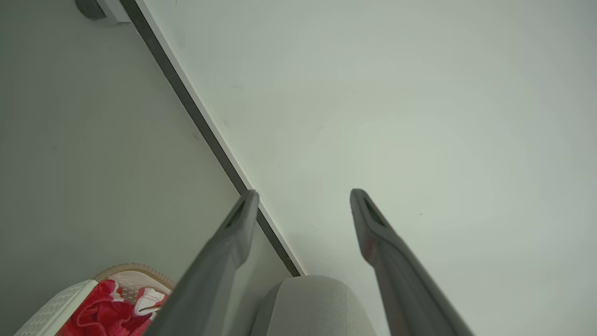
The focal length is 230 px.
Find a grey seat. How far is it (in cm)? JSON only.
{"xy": [311, 307], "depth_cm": 64.5}
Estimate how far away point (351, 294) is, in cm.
71.3
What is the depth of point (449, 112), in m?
0.60
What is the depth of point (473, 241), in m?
0.80
